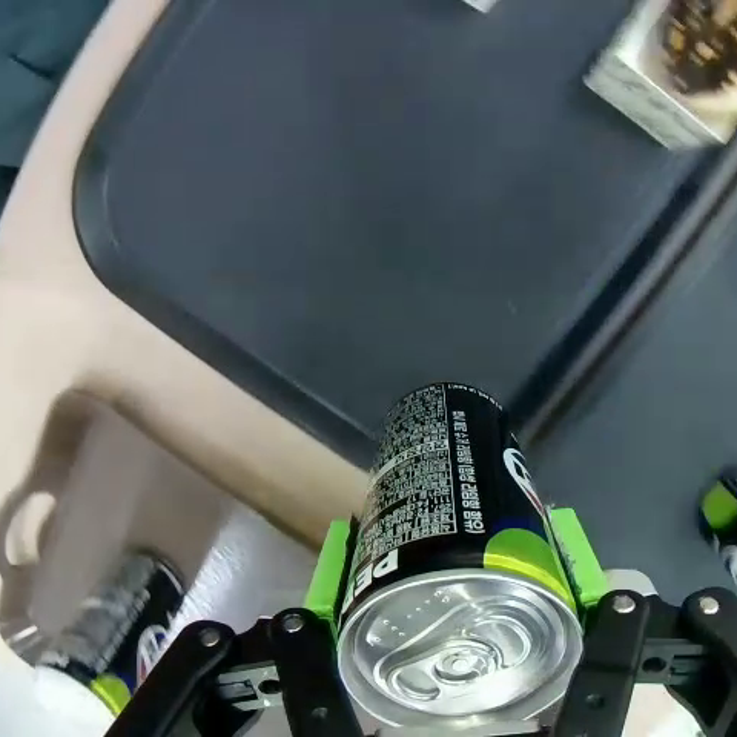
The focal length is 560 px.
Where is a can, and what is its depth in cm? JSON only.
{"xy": [461, 630], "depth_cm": 9.8}
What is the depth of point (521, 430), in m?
0.28
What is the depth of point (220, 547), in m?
0.30
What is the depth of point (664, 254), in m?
0.25
